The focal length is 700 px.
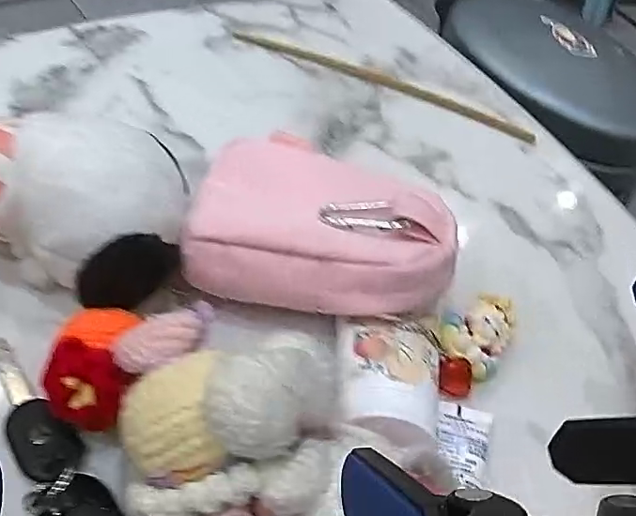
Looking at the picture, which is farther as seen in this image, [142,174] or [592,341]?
[592,341]

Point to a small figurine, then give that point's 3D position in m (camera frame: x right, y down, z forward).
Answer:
(482, 335), at (0.079, 0.035, 0.326)

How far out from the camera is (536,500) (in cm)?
29.0

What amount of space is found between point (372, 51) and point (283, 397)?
0.379m

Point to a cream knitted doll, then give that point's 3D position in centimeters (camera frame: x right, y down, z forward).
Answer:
(229,419), at (-2.5, 4.6, 19.6)

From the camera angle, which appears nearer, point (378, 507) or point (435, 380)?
point (378, 507)

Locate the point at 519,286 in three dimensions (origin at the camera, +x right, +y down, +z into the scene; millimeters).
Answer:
(113, 15, 381)

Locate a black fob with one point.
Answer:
(78, 514)

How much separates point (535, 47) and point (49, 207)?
19.65 inches

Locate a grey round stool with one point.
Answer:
(567, 82)

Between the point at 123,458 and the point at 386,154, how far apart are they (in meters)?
0.255

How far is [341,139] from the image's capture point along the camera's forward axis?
1.425ft

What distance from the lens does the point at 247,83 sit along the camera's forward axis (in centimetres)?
45.5

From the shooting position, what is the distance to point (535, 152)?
0.480 metres

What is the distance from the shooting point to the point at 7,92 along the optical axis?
398 millimetres

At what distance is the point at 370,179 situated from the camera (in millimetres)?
339

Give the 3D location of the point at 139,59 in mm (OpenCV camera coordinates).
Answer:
(-117, -136, 451)

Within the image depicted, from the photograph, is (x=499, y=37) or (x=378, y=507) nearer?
(x=378, y=507)

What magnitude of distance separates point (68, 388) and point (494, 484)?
18.4 cm

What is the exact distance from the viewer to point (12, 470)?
0.792 ft

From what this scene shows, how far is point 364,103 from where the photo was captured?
468 millimetres

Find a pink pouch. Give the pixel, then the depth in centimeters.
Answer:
[312, 231], 30.7 centimeters

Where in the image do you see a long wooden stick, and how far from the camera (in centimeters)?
(379,80), 48.9 centimeters
